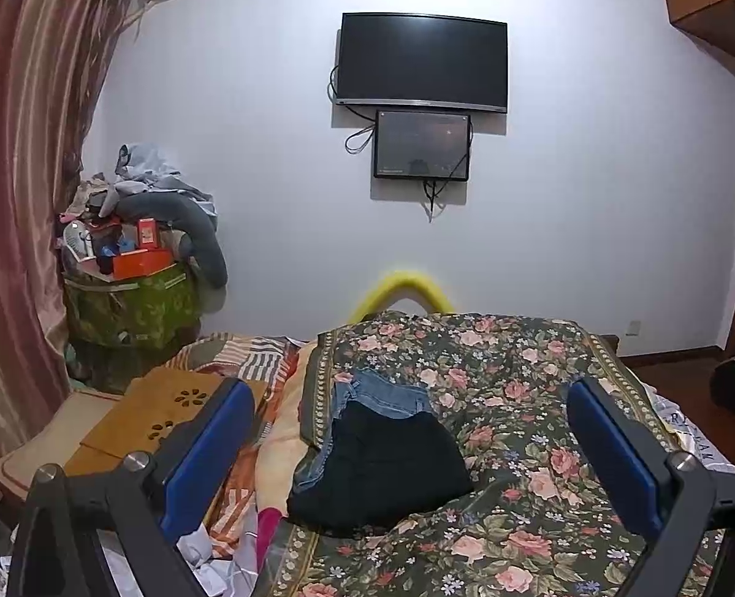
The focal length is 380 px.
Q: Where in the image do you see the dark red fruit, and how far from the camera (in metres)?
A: not in this picture
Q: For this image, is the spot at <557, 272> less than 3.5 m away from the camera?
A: yep
